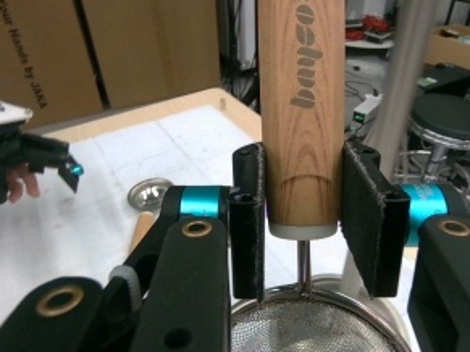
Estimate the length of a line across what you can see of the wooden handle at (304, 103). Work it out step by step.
Physical span ≈ 2.2 cm
Edges: (262, 103), (343, 103)
Apparent span = 343 − 262 = 81 px
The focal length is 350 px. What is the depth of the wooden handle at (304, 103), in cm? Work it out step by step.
Distance = focal length × physical span ÷ apparent span = 350 × 2.2 ÷ 81 = 9.5 cm
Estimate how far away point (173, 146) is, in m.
0.681
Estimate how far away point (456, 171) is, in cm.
149.5
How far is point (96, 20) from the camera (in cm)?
184.3
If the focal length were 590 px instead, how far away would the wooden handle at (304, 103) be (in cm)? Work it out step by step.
Distance = focal length × physical span ÷ apparent span = 590 × 2.2 ÷ 81 = 16.0 cm
